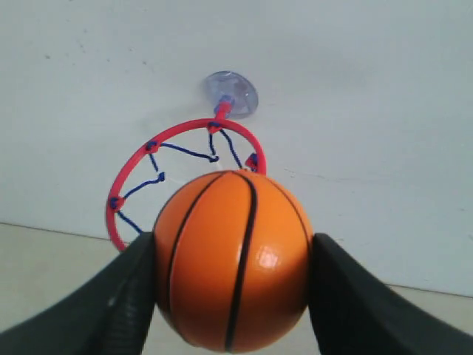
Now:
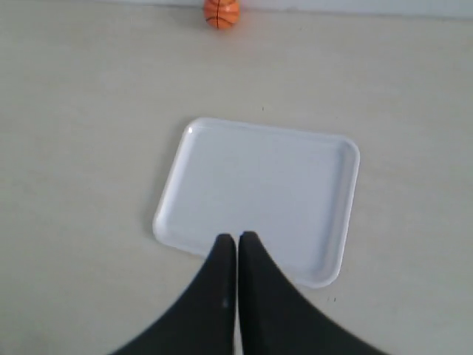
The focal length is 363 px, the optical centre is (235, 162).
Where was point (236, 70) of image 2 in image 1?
out of view
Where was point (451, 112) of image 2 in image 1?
out of view
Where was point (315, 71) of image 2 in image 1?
out of view
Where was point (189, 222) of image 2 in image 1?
out of view
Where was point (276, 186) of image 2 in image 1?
out of view
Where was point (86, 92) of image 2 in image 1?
out of view
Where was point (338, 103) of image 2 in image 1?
out of view
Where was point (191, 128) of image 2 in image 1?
out of view
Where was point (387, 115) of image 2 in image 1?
out of view
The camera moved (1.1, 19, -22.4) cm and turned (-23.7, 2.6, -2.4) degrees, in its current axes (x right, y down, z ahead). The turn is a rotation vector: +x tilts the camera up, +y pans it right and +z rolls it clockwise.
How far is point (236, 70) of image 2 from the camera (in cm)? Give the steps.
Match in image 1: out of view, so can't triangulate
Depth ≈ 60.4 cm
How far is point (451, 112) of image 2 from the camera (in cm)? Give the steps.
Match in image 1: out of view, so can't triangulate
Depth ≈ 48.0 cm
